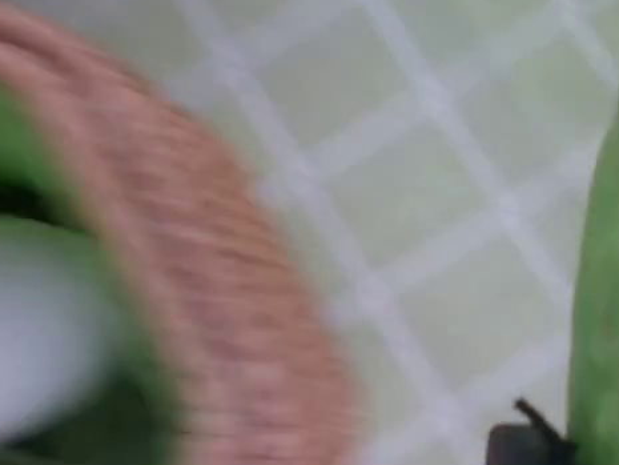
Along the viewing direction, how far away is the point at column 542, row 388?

Maybe 337 mm.

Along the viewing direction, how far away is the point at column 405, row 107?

Maybe 355 mm.

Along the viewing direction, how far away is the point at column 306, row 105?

Maybe 359 mm.

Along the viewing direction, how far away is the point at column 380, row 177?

Maybe 353 mm.

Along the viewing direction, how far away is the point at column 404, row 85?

Maybe 356 mm.

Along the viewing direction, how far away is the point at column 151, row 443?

Maybe 338 mm.

